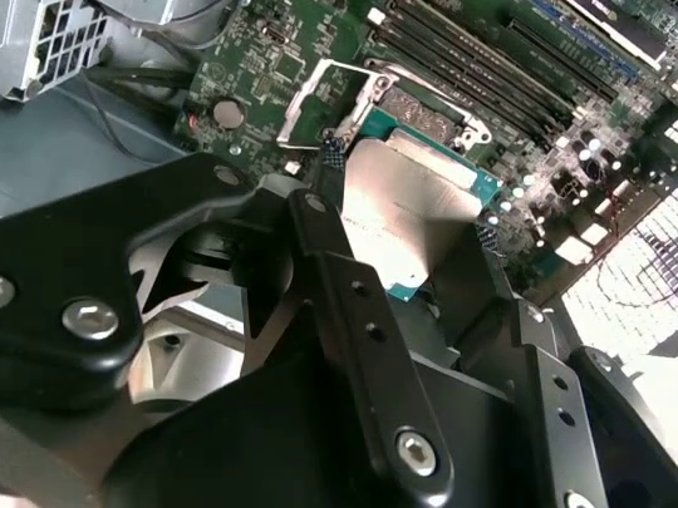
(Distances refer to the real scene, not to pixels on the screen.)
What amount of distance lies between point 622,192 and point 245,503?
36.7cm

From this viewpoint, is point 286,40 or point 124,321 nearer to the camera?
point 124,321

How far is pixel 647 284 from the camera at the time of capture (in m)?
0.304

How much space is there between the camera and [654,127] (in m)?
0.330

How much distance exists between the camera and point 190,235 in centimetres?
10.0

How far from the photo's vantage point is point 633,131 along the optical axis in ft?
1.096

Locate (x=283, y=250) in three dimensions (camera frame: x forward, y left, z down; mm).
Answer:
(105, 12, -1)

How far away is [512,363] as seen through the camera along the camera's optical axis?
0.326ft

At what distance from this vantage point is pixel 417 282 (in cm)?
16.1

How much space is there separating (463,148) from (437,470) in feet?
1.019

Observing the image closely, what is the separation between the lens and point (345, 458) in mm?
65

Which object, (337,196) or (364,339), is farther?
(337,196)

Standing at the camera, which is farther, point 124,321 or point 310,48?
point 310,48

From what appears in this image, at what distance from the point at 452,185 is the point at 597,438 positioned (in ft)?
0.243

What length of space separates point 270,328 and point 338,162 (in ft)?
0.188

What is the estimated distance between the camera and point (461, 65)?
0.314 meters

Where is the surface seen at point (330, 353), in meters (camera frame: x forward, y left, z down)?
(0.077, 0.001, 0.015)
